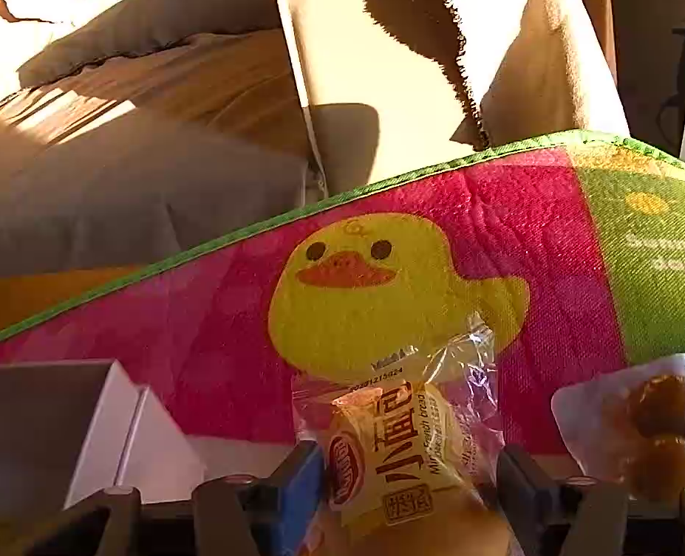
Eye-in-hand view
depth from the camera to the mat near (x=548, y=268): It's about 24.6 cm away.
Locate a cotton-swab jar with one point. This image doesn't seem to have a cotton-swab jar in it.
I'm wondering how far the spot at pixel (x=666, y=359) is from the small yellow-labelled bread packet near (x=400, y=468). Around 13.2 cm, point to point.
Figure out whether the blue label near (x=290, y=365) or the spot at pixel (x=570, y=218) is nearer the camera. I don't see the blue label anywhere in the frame.
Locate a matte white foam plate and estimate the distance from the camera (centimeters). The camera can't see the matte white foam plate from here.
